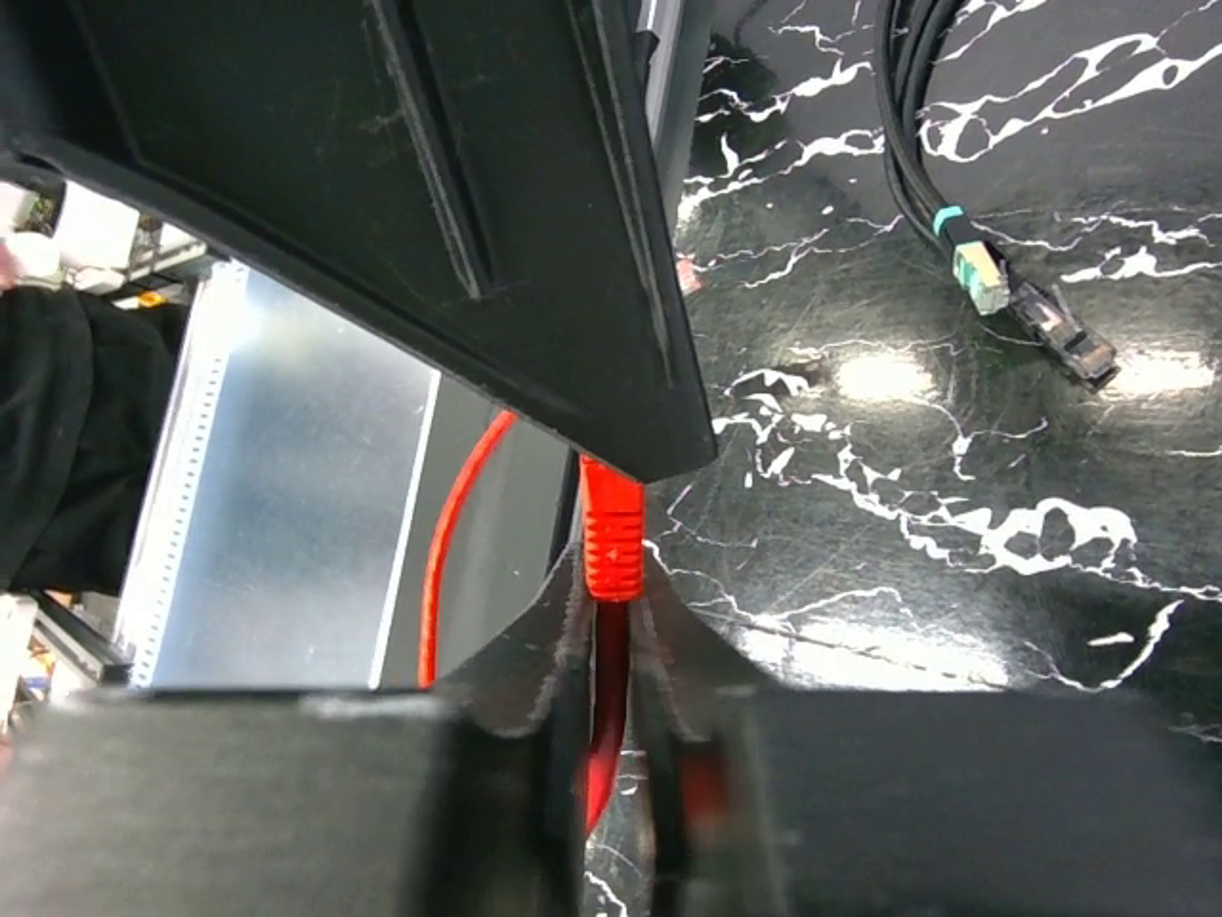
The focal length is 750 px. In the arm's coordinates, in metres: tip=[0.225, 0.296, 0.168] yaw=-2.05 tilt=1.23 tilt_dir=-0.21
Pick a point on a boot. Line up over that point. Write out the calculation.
Boot: at (611, 545)
Spot straight below the gripper: (881, 612)
Error right in the picture ≈ 0.024 m, ignoring height (the point only appears left of the landing spot because of the viewpoint)
Error up in the picture ≈ -0.003 m
Picture right, in the arm's axes = (cos(yaw), sin(yaw)) = (cos(-2.05), sin(-2.05)) = (-0.461, -0.887)
Picture up, in the arm's axes = (-sin(yaw), cos(yaw)) = (0.887, -0.461)
Move = error right × picture right + error up × picture up = 0.024 × (-0.461, -0.887) + (-0.003) × (0.887, -0.461) = (-0.014, -0.020) m
Target = tip + move = (0.225, 0.296) + (-0.014, -0.020) = (0.211, 0.276) m
Length of the move = √((-0.014)² + (-0.020)²) = 0.024 m
Lined up already (within 0.02 m)? 0.024 ≥ 0.02, so no
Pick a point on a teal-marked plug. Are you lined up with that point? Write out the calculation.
Teal-marked plug: at (978, 277)
Spot straight below the gripper: (881, 612)
Error right in the picture ≈ 0.055 m
Error up in the picture ≈ 0.100 m
Picture right, in the arm's axes = (cos(yaw), sin(yaw)) = (cos(-2.05), sin(-2.05)) = (-0.461, -0.887)
Picture up, in the arm's axes = (-sin(yaw), cos(yaw)) = (0.887, -0.461)
Move = error right × picture right + error up × picture up = 0.055 × (-0.461, -0.887) + 0.100 × (0.887, -0.461) = (0.063, -0.095) m
Target = tip + move = (0.225, 0.296) + (0.063, -0.095) = (0.288, 0.201) m
Length of the move = √(0.063² + (-0.095)²) = 0.114 m
Lined up (within 0.02 m)? 0.114 ≥ 0.02, so no
